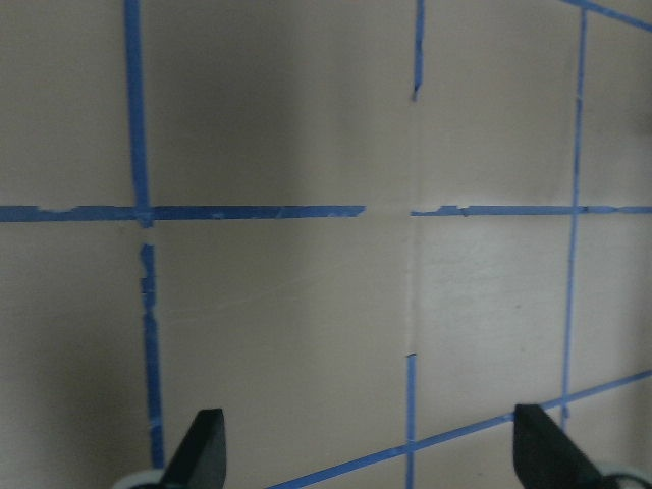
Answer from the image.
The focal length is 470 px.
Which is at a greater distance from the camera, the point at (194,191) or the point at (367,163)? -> point at (367,163)
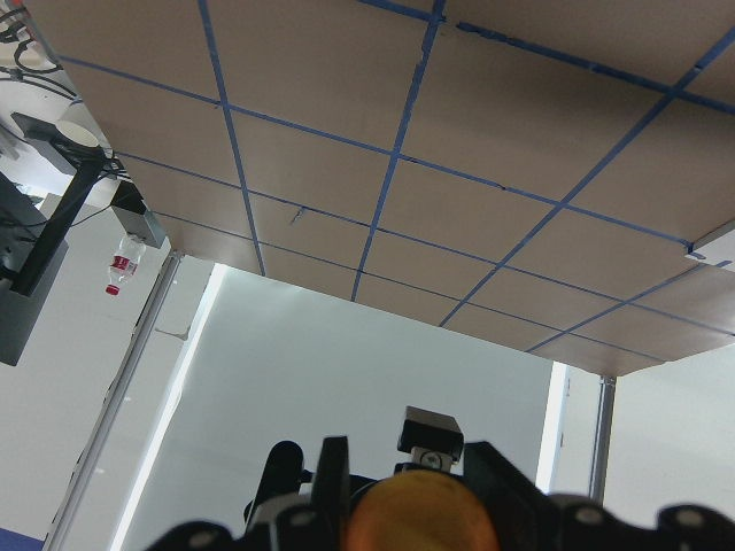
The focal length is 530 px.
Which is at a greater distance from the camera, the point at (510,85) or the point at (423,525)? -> point at (510,85)
